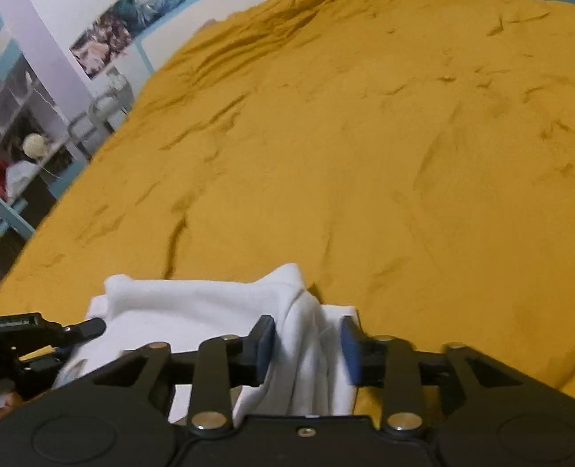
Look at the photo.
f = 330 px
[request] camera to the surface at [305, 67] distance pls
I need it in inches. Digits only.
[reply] 25.5
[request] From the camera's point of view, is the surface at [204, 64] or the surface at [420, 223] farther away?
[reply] surface at [204, 64]
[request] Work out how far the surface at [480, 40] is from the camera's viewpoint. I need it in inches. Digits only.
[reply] 14.2
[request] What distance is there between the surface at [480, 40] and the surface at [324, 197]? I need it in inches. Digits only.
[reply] 14.9
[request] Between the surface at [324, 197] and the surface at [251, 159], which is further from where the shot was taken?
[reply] surface at [251, 159]
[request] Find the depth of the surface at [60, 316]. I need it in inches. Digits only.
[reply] 13.1
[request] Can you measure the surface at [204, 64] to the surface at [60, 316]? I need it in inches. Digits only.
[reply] 43.0
